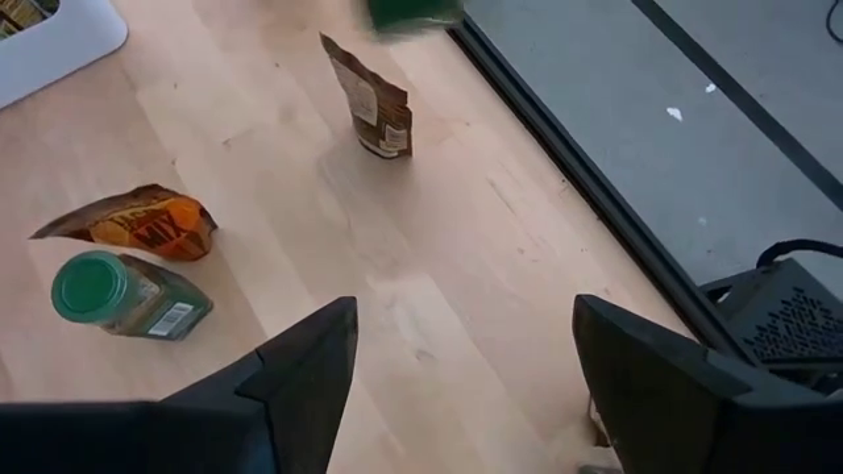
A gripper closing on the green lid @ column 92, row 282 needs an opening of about 4.5 cm.
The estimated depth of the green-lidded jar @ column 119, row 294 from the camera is 25.6 cm.
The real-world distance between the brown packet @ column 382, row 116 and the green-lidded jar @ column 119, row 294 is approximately 21.8 cm.
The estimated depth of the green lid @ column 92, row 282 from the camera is 25.7 cm.
